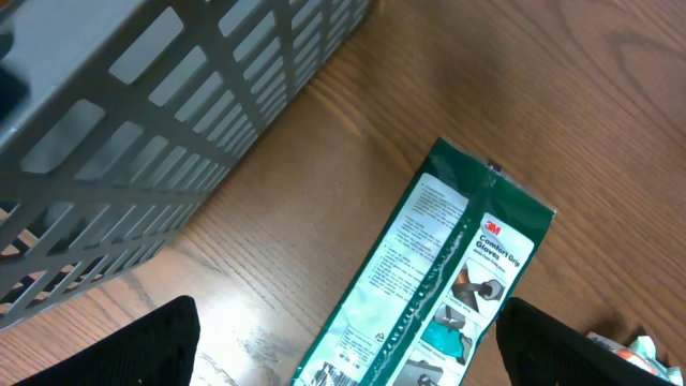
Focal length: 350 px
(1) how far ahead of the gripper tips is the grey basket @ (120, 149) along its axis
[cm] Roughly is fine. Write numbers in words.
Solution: Five centimetres.
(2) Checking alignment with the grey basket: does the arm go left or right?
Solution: Left.
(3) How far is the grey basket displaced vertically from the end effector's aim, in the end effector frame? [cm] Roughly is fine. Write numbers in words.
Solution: Up: three centimetres.
